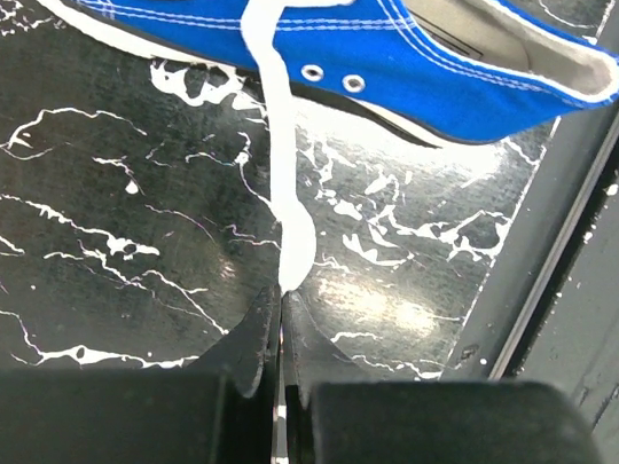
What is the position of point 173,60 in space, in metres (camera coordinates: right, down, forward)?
(-0.065, -0.082, 0.213)

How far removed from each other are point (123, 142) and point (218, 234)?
65mm

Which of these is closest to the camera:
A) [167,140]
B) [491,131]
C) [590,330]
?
[491,131]

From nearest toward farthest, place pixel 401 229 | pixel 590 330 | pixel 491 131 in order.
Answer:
pixel 491 131, pixel 401 229, pixel 590 330

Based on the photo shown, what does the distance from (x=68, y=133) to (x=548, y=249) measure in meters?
0.26

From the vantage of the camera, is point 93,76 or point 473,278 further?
point 473,278

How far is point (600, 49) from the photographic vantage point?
0.15m

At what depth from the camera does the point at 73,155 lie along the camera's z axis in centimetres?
21.7

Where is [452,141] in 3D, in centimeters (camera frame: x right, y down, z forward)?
(6.4, -4.1, 20.5)

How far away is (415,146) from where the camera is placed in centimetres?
23.3

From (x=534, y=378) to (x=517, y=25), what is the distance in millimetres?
200

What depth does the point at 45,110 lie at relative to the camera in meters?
0.21

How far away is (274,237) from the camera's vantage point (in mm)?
236

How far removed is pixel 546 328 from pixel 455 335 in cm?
5.4

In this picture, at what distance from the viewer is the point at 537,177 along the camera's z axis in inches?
9.65

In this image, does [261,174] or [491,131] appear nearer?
[491,131]

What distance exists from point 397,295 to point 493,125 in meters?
0.10

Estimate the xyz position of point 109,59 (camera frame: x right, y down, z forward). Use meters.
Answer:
(-0.095, -0.082, 0.210)

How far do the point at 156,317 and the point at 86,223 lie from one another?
61 millimetres

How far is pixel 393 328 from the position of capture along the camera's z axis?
25.4 cm

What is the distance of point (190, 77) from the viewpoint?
0.706ft

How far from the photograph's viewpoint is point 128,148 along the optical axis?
0.718ft
